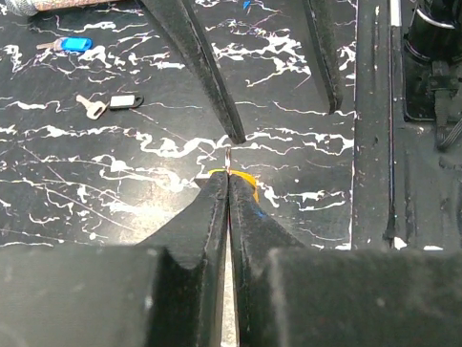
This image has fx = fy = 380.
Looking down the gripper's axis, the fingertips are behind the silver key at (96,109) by 0.245 metres.
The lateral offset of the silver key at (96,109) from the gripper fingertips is 0.169 metres left.
